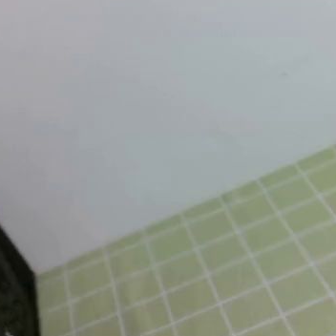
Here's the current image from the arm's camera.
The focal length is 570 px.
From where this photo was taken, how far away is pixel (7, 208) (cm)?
58.5 centimetres
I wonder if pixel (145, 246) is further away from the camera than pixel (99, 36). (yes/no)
yes
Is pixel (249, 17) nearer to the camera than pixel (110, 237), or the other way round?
pixel (249, 17)
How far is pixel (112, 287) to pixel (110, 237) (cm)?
7.2 centimetres
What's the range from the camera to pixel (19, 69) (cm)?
51.0 centimetres
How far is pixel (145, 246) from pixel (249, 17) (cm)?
25.7 centimetres
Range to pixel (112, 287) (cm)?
58.2 centimetres
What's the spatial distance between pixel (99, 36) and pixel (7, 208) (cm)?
20.0 centimetres
